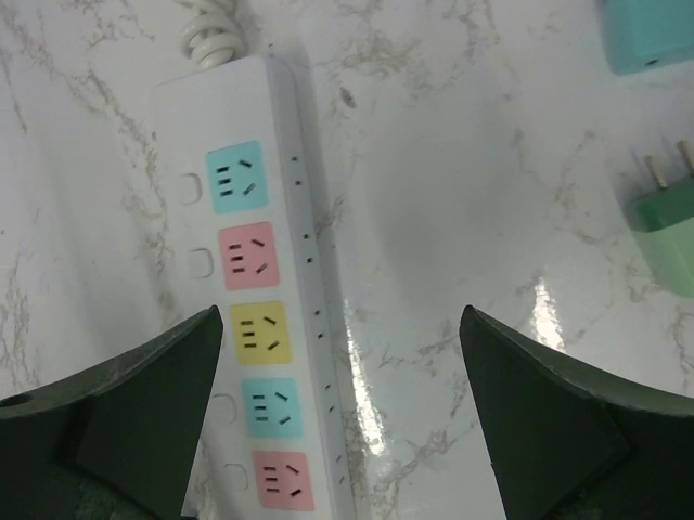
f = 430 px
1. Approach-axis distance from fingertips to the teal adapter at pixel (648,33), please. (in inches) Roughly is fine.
approx. 4 inches
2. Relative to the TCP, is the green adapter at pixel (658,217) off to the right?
yep
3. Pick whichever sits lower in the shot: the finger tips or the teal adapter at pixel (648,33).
the finger tips
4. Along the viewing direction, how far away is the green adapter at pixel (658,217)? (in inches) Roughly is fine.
approx. 7 inches
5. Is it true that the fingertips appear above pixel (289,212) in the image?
nope
